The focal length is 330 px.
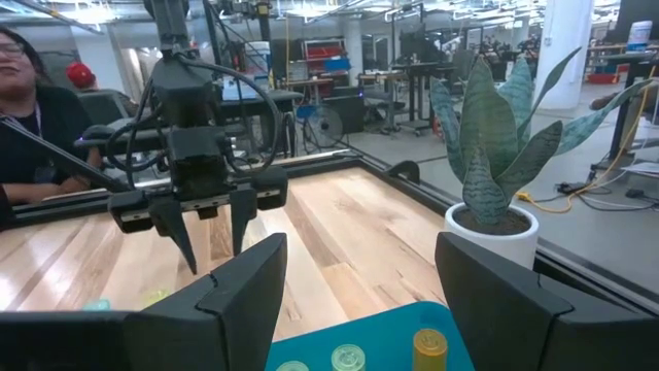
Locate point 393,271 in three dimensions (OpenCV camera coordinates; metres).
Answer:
(0.078, 0.104, 0.412)

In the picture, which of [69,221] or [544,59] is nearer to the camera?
[69,221]

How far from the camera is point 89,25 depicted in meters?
3.97

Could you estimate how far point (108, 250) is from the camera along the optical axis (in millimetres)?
510

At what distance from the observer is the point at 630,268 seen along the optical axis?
1.83m

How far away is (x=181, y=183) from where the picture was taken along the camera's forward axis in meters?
0.36

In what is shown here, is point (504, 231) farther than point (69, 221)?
No

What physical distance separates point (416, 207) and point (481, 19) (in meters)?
4.63

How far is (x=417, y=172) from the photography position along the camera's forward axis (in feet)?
2.34

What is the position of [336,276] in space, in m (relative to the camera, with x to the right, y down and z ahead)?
(0.007, 0.110, 0.410)

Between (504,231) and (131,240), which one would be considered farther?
(131,240)

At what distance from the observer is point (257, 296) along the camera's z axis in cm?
7.6

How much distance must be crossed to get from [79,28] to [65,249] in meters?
4.76

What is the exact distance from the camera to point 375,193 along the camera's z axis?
0.66 metres

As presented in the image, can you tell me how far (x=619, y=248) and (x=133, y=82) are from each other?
16.698 ft

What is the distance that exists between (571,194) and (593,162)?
98.0 centimetres

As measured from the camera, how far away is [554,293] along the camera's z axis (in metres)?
0.07
